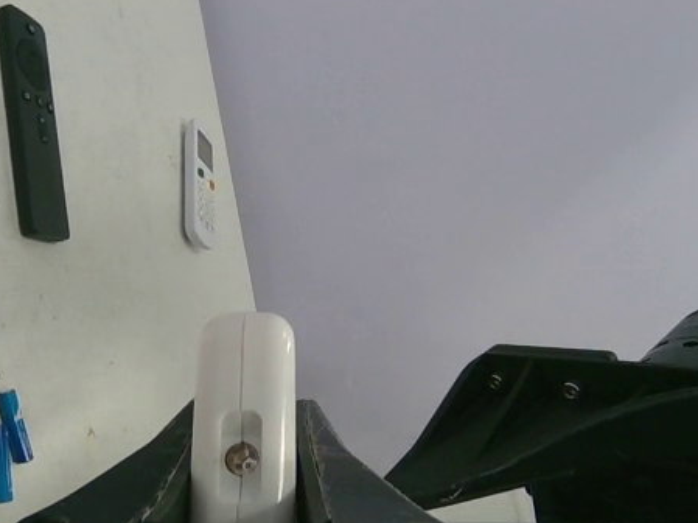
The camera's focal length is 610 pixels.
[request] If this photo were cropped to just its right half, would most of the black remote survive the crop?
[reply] no
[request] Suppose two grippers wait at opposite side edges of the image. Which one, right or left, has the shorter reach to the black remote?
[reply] left
